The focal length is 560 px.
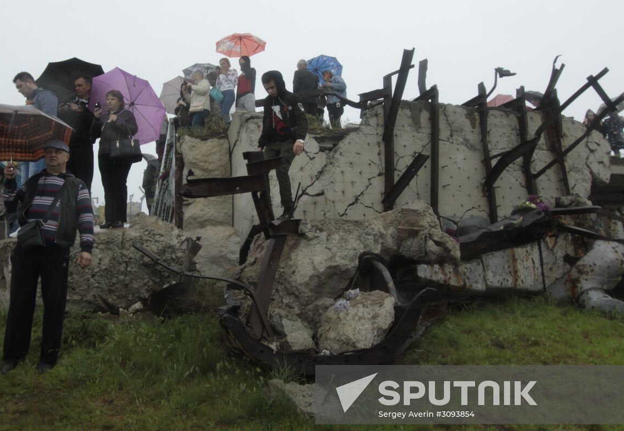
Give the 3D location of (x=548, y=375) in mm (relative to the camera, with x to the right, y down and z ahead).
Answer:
(2080, 1404, 5066)

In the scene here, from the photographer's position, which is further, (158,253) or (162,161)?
(162,161)

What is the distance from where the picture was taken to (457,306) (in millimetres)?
6730

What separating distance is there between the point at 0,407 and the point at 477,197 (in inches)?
264

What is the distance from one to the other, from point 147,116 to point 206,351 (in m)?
3.69

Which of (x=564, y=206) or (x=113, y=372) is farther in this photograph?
(x=564, y=206)

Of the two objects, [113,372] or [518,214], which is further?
[518,214]

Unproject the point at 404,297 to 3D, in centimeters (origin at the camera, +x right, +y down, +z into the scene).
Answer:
(101, 89, 619)

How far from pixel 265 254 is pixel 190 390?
4.35 ft

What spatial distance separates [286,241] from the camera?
5456mm

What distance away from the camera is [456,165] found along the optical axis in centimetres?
839

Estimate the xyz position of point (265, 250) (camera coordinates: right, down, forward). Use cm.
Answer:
(-46, 34, 555)

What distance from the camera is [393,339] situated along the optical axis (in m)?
4.37

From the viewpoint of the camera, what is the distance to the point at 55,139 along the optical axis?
4760 mm

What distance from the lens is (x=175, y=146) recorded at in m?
8.61

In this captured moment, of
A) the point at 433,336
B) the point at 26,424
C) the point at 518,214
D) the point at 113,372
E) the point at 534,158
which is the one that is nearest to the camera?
the point at 26,424

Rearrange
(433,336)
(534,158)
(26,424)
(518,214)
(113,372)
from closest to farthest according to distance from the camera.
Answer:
(26,424) < (113,372) < (433,336) < (518,214) < (534,158)

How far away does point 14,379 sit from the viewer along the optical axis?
4226 millimetres

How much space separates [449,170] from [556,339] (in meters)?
3.19

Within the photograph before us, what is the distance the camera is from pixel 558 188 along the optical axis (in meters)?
9.07

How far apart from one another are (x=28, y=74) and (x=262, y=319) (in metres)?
4.04

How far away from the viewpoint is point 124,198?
6.57m

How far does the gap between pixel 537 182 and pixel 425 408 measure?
5.67 m
